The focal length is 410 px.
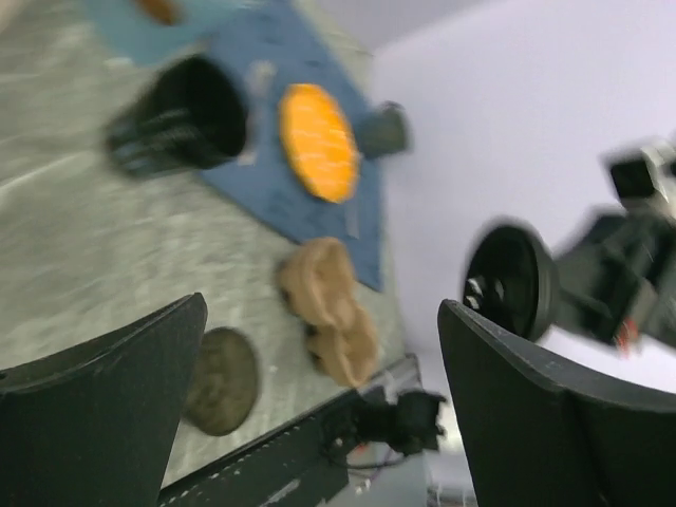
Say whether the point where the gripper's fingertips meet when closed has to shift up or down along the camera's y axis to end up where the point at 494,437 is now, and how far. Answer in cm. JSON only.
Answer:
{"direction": "down", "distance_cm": 2.4}

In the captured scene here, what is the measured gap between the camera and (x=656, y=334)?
0.894 ft

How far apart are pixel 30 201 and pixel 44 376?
0.321 meters

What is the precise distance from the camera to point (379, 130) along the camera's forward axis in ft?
2.672

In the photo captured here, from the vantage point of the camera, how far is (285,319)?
57.0cm

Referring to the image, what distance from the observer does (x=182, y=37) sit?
1.290ft

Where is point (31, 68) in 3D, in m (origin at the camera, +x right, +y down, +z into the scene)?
(-0.254, -0.156, 0.340)

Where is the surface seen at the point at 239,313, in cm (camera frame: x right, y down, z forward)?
(-11.7, 6.9, 49.9)

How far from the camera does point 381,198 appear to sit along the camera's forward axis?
90.0cm

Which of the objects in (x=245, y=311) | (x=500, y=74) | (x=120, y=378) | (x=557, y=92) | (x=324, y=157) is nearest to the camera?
(x=120, y=378)

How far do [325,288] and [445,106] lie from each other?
0.532m

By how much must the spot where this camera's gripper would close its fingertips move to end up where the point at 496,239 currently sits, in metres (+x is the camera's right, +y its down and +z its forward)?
(0.101, -0.028, 0.094)

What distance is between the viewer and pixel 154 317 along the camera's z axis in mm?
117

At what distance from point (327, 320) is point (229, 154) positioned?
25.8cm

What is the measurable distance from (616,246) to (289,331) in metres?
0.407

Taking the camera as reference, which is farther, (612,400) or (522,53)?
(522,53)

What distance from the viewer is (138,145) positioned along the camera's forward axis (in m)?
0.342

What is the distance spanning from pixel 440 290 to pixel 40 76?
76.6cm

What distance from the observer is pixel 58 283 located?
33.4 centimetres

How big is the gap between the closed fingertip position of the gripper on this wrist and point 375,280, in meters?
0.670

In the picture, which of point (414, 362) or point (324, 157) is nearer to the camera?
point (324, 157)

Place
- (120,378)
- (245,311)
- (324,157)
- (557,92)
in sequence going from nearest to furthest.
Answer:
1. (120,378)
2. (245,311)
3. (324,157)
4. (557,92)

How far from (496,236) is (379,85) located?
2.705 feet

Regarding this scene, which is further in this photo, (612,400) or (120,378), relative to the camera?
(120,378)

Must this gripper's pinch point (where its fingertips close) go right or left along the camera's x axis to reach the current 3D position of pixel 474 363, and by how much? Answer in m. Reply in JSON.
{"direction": "right", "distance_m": 0.042}

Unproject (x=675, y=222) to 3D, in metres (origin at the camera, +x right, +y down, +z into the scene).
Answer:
(0.235, -0.023, 0.283)

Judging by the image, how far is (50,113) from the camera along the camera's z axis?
0.347 meters
